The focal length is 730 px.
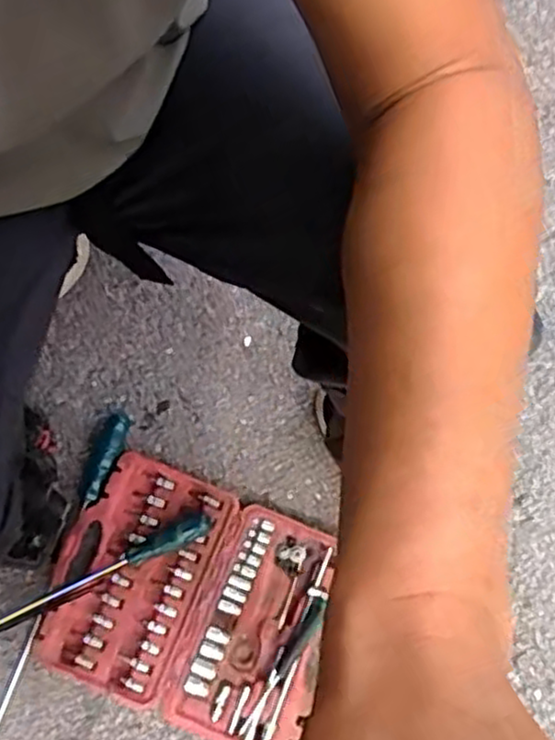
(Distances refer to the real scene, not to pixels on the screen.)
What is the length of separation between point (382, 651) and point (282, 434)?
724 mm

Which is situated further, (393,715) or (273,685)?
(273,685)

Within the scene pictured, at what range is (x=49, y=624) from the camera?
825mm

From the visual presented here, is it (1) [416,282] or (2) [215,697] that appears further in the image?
(2) [215,697]

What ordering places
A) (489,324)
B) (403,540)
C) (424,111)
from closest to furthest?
(403,540), (489,324), (424,111)

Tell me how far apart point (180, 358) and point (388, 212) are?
0.659 m

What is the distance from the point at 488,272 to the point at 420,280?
2.5 cm

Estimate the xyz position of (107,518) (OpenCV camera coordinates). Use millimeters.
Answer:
(-199, 172, 858)

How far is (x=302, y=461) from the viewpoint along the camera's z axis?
0.896 metres

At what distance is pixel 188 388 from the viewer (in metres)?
0.913

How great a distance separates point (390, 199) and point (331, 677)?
17.8 centimetres

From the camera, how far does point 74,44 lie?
0.951ft

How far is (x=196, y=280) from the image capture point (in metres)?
0.947

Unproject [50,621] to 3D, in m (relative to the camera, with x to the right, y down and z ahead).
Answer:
(-0.255, 0.282, 0.826)

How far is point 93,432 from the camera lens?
0.896 meters

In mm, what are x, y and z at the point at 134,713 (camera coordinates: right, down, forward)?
(-162, 389, 835)

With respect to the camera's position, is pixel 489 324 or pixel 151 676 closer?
pixel 489 324

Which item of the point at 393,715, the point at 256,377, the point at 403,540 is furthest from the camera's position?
the point at 256,377

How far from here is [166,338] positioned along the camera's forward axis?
92.6 centimetres

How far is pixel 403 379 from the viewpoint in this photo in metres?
0.237

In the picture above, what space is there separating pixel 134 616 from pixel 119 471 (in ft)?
0.538

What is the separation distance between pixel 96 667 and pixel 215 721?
0.474 feet

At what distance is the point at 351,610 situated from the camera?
19.1 centimetres
